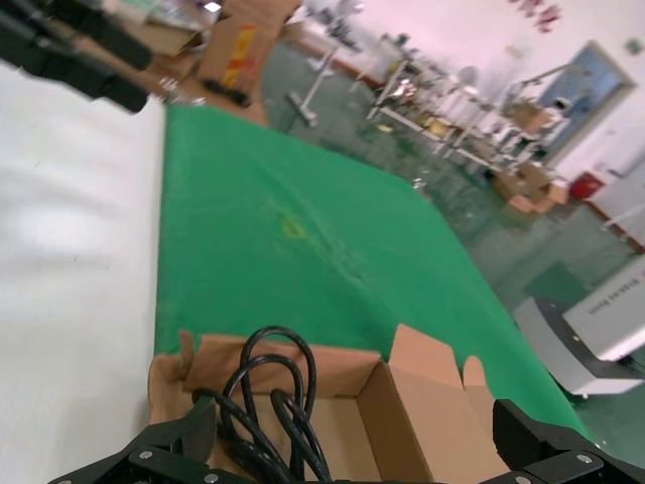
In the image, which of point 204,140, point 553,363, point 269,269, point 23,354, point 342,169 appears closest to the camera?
point 23,354

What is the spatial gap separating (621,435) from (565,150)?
15.051 ft

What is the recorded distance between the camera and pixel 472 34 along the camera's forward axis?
14.384 ft

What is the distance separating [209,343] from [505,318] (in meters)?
0.557

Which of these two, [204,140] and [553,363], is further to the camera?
[553,363]

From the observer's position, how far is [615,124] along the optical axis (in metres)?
5.336

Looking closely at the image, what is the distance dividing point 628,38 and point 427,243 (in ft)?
18.899

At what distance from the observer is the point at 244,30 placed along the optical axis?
157.0 centimetres

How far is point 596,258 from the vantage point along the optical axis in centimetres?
441.5

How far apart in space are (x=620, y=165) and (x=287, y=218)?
271.60 inches

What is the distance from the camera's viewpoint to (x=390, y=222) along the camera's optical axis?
72.4cm

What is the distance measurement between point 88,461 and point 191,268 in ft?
0.631

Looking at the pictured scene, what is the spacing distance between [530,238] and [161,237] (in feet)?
13.439

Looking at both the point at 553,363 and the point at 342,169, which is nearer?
the point at 342,169

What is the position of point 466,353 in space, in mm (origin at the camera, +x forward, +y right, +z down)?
(546, 196, 151)

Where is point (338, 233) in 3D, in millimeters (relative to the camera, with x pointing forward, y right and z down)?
(597, 20, -16)

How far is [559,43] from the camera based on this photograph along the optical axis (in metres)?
4.595

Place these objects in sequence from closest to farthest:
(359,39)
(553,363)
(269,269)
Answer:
1. (269,269)
2. (553,363)
3. (359,39)

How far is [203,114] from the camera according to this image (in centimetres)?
65.8

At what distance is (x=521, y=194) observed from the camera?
451.0 cm

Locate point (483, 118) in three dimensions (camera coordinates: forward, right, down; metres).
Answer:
(4.771, 1.926, -1.529)

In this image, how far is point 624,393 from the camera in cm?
239.9

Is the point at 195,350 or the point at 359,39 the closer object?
the point at 195,350
